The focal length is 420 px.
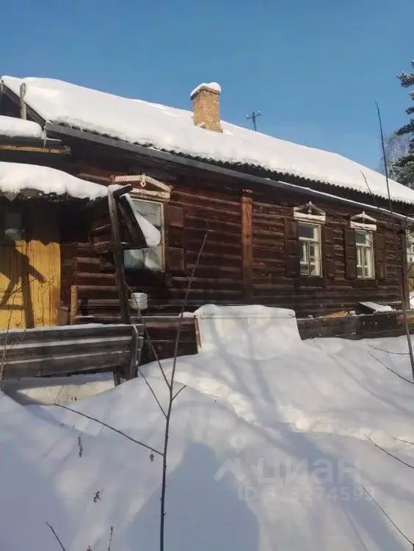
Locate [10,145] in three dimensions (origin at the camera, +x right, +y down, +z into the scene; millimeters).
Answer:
(-2782, -1846, 5980)

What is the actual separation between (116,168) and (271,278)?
419cm

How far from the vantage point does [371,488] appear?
9.59 ft

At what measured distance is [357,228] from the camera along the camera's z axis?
1155 centimetres

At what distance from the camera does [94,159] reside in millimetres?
7047

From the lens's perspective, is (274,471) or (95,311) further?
(95,311)

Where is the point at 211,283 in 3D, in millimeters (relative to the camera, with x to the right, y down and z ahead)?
(81, 155, 8477)

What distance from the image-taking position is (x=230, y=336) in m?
6.26

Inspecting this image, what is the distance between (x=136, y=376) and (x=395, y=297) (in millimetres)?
10228

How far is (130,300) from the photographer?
6.87 meters

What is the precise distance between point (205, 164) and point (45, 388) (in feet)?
16.2

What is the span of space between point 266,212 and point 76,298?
15.9ft

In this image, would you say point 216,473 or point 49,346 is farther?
point 49,346

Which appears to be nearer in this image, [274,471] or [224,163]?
[274,471]

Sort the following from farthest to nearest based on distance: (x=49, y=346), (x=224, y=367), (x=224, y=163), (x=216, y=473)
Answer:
1. (x=224, y=163)
2. (x=224, y=367)
3. (x=49, y=346)
4. (x=216, y=473)

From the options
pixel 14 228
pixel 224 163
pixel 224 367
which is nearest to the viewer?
pixel 224 367

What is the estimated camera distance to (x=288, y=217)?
990 cm

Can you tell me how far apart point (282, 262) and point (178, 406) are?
648 centimetres

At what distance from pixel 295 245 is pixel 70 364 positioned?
270 inches

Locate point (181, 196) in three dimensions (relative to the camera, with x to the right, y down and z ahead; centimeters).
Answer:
(-49, -152, 812)

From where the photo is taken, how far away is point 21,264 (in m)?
6.27

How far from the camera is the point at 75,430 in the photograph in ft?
10.7

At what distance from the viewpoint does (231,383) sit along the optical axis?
485cm
